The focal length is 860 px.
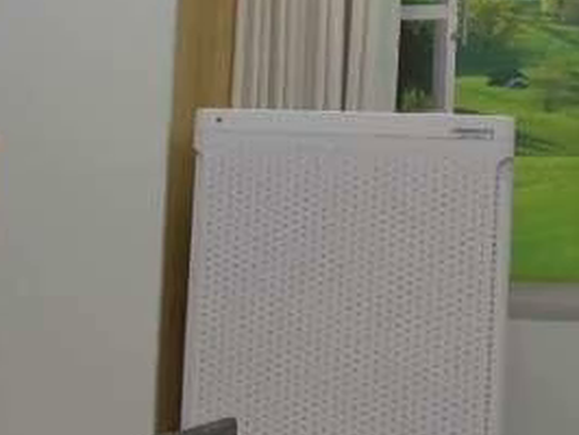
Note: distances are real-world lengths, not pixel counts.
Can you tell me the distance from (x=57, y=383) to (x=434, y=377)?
691 mm

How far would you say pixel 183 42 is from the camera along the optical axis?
5.399 feet

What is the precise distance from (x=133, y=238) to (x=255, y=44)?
568 millimetres

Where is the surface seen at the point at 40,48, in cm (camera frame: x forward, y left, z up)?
(165.7, 45.5, 30.9)

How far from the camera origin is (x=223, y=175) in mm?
1533

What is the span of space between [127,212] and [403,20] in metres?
0.823

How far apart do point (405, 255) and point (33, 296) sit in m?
0.694

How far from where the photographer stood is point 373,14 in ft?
6.138

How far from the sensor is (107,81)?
5.322ft

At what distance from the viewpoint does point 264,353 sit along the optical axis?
149.8cm

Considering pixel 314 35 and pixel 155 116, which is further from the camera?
pixel 314 35

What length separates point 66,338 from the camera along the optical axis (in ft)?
5.309

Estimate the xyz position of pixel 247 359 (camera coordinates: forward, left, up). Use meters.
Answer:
(1.505, 0.072, -0.250)

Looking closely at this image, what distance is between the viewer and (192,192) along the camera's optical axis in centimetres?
166.0

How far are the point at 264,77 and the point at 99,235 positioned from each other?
0.541 metres

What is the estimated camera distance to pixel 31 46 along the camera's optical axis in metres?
1.662

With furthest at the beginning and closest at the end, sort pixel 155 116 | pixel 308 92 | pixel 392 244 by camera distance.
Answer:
pixel 308 92
pixel 155 116
pixel 392 244

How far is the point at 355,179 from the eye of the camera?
58.12 inches

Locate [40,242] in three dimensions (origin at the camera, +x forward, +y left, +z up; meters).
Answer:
(1.639, 0.452, -0.048)

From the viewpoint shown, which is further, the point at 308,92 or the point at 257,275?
the point at 308,92

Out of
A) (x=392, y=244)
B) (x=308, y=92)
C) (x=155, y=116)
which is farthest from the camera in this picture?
(x=308, y=92)

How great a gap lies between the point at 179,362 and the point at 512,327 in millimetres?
761
